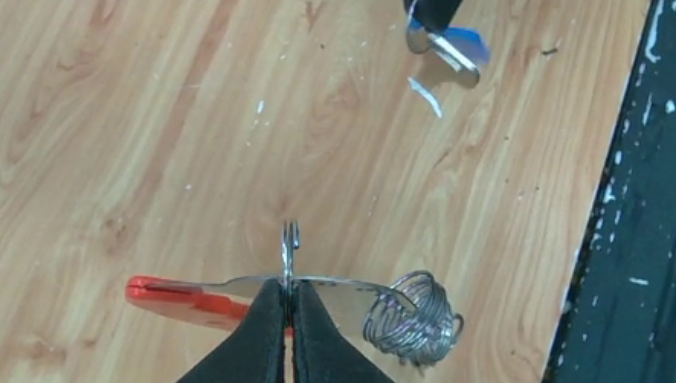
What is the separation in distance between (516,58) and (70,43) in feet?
1.032

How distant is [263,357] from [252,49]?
37.6 cm

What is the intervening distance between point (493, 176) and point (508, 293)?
0.228ft

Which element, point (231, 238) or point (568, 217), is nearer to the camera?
point (568, 217)

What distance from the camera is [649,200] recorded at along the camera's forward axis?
1.228 feet

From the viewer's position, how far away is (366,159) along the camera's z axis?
0.410 meters

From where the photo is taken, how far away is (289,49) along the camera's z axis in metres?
0.443

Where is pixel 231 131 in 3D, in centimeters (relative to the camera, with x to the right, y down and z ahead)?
(-7.1, -3.9, 43.1)

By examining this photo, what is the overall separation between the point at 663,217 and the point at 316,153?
0.199 m

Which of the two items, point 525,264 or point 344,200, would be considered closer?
point 525,264

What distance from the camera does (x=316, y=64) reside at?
1.431 ft

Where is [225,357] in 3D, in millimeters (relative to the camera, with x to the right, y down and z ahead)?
(-17, 24, 95)

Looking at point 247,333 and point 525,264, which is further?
point 525,264

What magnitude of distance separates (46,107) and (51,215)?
0.084 m

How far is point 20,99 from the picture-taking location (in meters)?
0.468

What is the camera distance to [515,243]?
378 mm

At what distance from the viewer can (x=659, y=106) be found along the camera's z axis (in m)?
0.391

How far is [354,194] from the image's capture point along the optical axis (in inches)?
15.88

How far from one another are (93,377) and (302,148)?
0.192 m

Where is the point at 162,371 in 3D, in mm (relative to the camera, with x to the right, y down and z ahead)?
(-106, 108, 387)

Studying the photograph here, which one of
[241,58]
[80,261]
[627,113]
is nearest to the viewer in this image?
[627,113]

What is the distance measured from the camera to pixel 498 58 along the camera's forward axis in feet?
1.367

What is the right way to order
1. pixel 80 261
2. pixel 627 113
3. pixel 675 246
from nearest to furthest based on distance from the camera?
1. pixel 675 246
2. pixel 627 113
3. pixel 80 261
